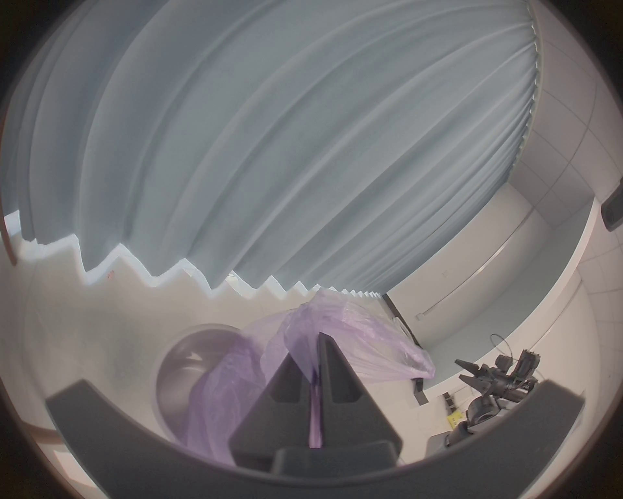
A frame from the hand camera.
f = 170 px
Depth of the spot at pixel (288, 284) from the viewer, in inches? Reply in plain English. The spot at pixel (288, 284) lies at roughly 30.7 in from the camera.
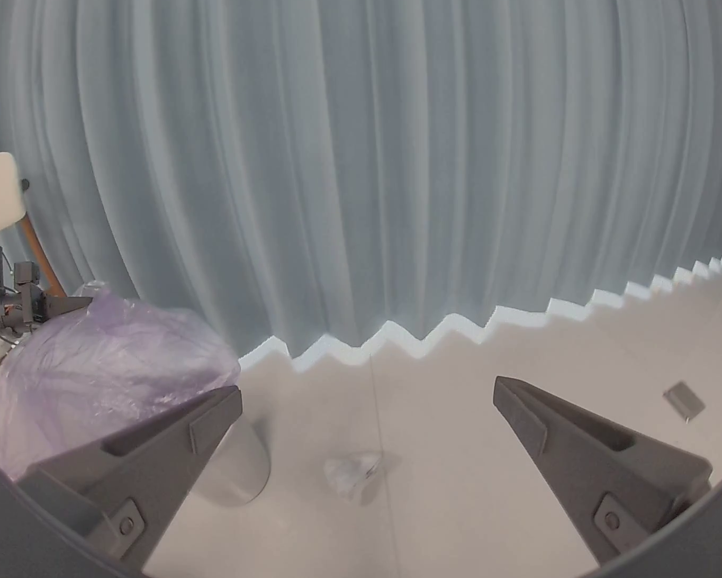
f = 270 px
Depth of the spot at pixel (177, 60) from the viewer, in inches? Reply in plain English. The spot at pixel (177, 60) lies at roughly 16.2 in from the camera.
